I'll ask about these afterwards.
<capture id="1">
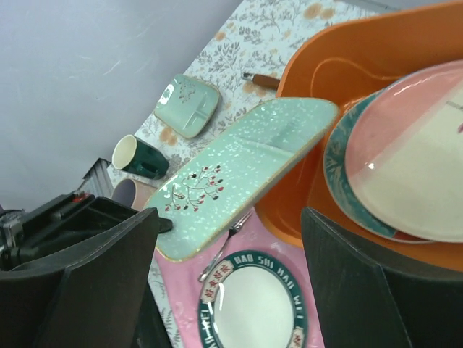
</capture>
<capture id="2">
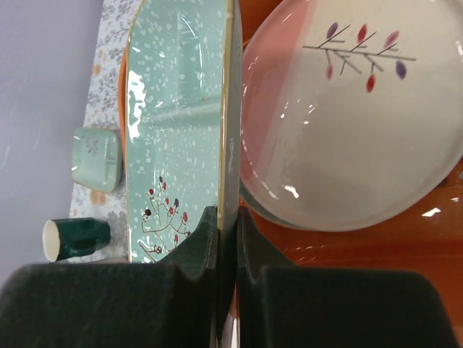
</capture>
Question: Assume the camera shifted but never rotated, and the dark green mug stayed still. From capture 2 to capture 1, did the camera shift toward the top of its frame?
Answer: no

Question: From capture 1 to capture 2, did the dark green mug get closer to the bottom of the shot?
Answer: yes

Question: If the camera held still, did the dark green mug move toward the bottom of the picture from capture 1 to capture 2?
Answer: yes

